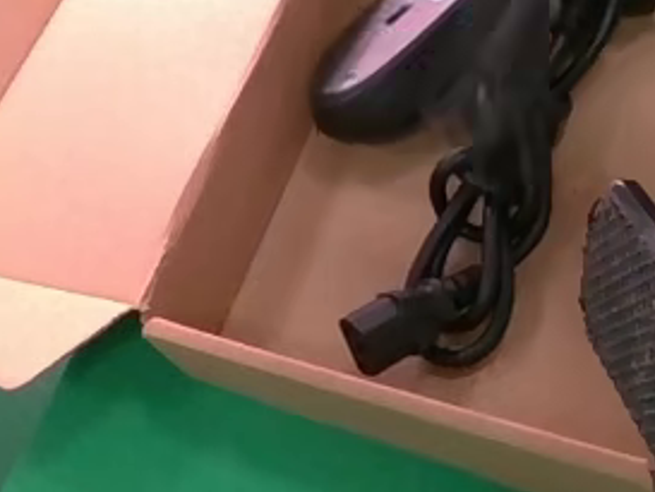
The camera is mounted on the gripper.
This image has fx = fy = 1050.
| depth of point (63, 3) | 53.2 centimeters |
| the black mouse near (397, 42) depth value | 42.6 centimeters |
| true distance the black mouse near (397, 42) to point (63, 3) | 20.2 centimeters |
